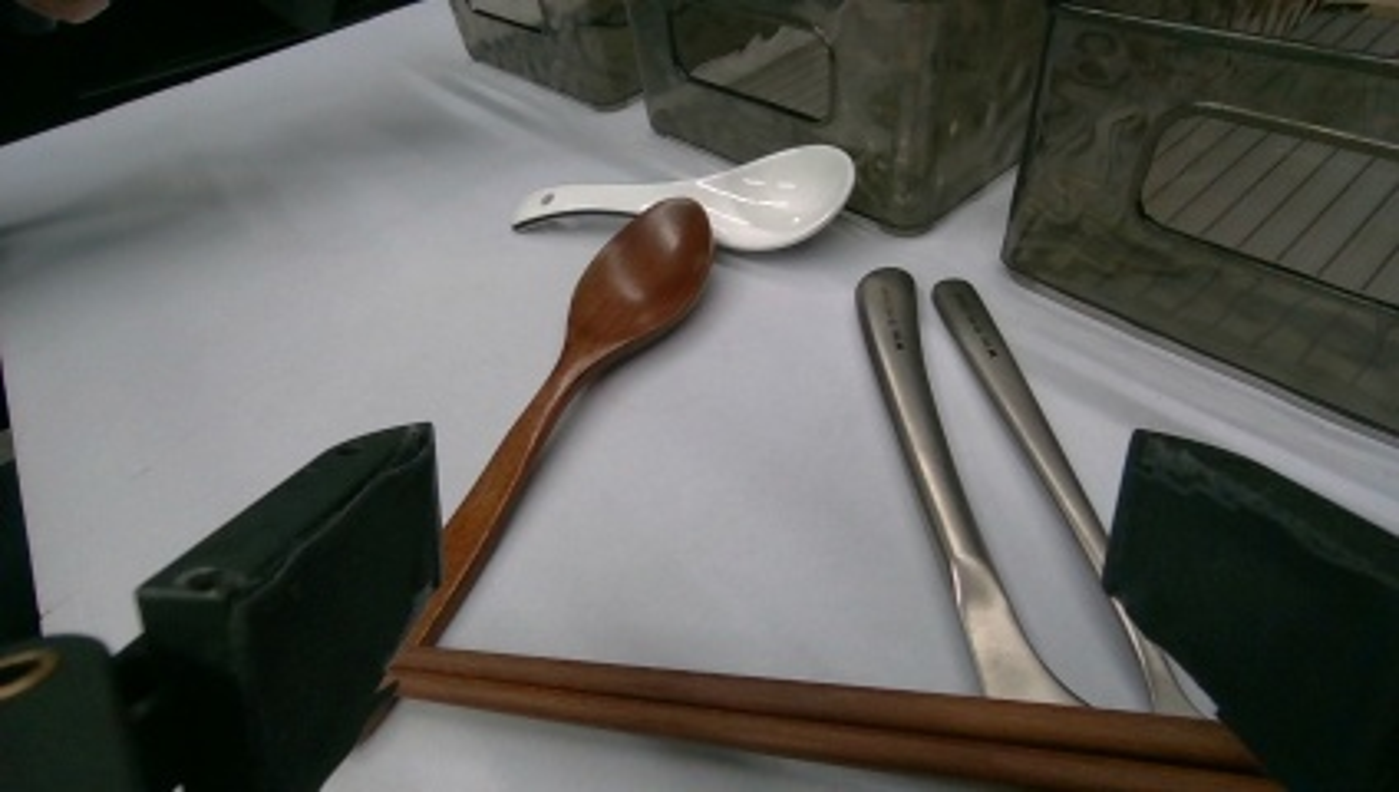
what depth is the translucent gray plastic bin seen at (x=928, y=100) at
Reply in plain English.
Relative to the camera, the translucent gray plastic bin seen at (x=928, y=100) sits at a depth of 8.2 in.
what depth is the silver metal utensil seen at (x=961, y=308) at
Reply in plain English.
The camera is separated from the silver metal utensil seen at (x=961, y=308) by 8.1 in.
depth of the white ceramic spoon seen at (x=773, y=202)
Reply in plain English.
The photo places the white ceramic spoon seen at (x=773, y=202) at a depth of 9.4 in.
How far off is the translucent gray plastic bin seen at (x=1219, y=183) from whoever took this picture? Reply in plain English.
The translucent gray plastic bin seen at (x=1219, y=183) has a depth from the camera of 9.0 in.
